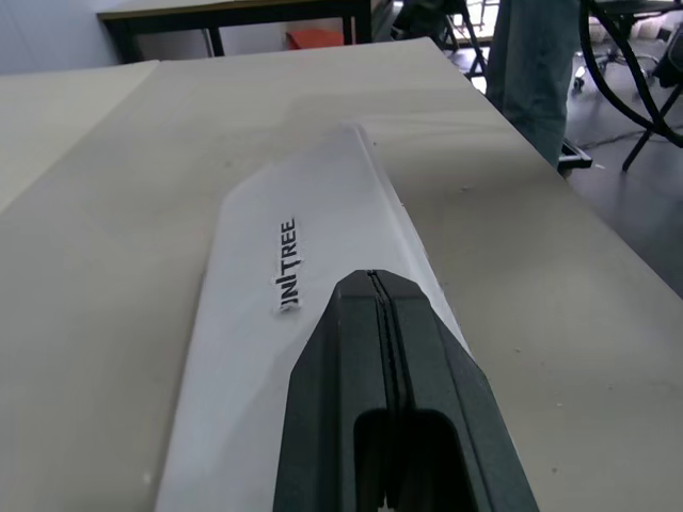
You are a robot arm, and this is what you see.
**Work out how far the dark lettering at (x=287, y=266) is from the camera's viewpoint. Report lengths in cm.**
13.9

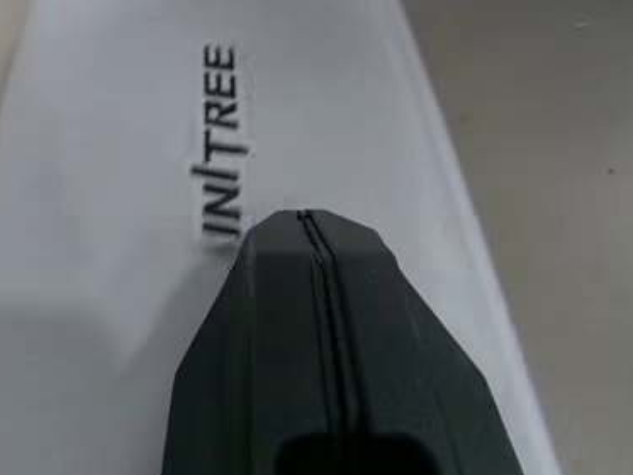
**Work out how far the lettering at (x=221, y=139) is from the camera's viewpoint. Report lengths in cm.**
11.5

